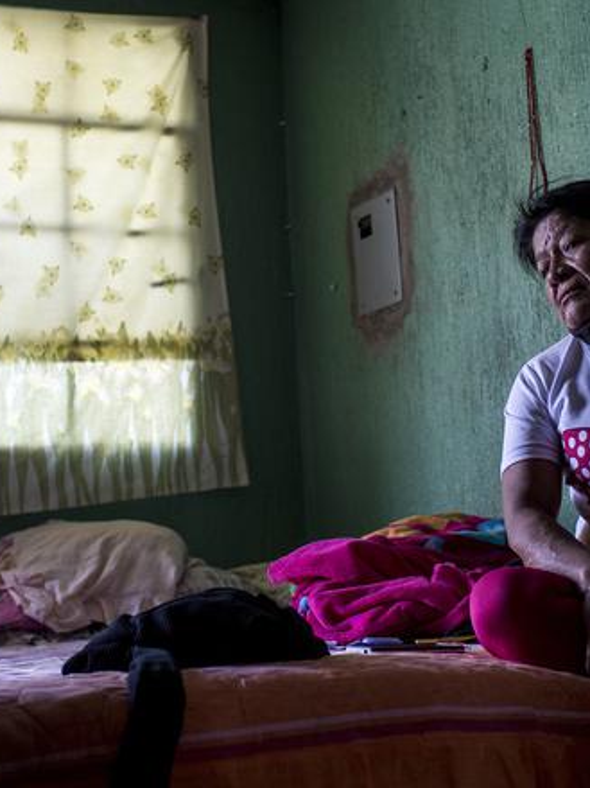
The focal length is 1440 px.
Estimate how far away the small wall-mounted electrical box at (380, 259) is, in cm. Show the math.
Endpoints: (373, 194), (381, 311)
Physical size ~ 34.4 cm
Apparent size = sqrt((381 - 373)**2 + (311 - 194)**2) = 117 px
Distance = focal length * physical size / apparent size = 1440 * 34.4 / 117 = 423.4 cm
